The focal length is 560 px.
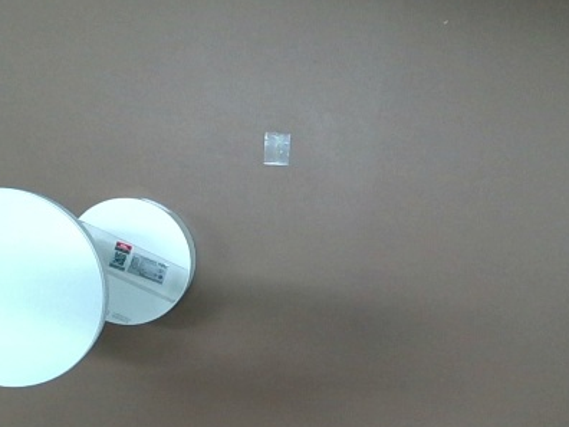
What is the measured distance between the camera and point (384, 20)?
0.536m

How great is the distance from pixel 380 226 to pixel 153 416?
0.970 feet

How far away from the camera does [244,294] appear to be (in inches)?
21.31

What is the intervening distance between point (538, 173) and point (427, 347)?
7.78 inches

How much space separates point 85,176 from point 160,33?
0.150 meters

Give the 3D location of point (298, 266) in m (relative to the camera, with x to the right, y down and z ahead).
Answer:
(0.013, 0.053, 0.542)

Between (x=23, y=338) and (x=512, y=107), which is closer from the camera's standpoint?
(x=23, y=338)

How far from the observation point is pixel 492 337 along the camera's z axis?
1.815ft

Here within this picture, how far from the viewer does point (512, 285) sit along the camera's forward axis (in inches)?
21.73

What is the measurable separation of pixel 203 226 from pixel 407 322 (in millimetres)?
222

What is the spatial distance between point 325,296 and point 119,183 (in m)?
0.227

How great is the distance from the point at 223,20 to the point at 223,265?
22.7 cm

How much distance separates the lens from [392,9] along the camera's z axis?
536 mm

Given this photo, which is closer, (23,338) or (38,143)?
(23,338)

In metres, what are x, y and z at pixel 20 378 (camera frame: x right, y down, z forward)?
(-0.156, 0.098, 0.314)

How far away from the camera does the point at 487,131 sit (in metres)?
0.544

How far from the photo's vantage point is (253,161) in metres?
0.536

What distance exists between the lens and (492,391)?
0.555 m

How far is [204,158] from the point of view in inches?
21.02

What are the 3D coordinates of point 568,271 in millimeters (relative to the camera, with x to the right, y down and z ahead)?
(277, 57, 553)

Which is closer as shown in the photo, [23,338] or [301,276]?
[23,338]
